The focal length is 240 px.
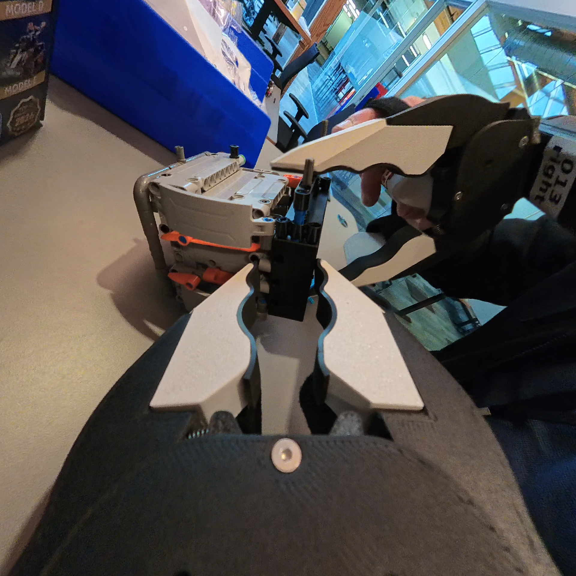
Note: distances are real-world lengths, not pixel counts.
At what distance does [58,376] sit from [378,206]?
4.930 meters

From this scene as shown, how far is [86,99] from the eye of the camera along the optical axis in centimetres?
23.2

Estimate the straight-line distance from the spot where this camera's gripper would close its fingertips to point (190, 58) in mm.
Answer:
203

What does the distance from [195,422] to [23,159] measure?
23.3cm

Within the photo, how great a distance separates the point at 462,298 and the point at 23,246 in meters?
0.515

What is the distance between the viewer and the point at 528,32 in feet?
9.234

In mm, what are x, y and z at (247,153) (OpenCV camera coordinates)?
(-45, -151, 272)

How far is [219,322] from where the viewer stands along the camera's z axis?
0.290ft

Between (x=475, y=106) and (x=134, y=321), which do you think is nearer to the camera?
(x=475, y=106)

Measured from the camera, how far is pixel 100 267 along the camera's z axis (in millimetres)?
171

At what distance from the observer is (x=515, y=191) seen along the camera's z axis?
16.1 cm

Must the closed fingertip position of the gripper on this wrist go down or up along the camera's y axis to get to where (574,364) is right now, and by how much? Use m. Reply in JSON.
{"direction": "down", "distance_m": 0.091}

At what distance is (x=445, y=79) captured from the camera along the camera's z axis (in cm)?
341.2

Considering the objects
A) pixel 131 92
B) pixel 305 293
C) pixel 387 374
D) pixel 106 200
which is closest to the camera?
pixel 387 374

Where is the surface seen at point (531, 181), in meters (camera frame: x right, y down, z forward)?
(0.157, -0.069, 0.156)

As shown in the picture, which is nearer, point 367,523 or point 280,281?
point 367,523

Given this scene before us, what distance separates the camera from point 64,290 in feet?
0.497

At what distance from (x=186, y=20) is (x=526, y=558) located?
0.330 m

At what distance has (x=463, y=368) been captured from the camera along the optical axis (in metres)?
0.326

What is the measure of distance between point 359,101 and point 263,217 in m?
5.230

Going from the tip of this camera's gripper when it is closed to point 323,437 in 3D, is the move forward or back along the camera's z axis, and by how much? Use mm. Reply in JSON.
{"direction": "back", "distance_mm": 99}

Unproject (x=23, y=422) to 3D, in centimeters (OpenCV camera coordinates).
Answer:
(-12.8, 6.5, 11.7)

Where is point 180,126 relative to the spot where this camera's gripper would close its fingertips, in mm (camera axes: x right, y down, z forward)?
(-112, -152, 100)

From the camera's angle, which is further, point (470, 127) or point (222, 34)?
point (222, 34)

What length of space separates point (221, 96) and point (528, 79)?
526.1 cm

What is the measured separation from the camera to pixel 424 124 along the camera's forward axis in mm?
131

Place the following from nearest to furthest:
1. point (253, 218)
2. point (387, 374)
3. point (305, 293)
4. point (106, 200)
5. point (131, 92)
1. point (387, 374)
2. point (253, 218)
3. point (305, 293)
4. point (106, 200)
5. point (131, 92)
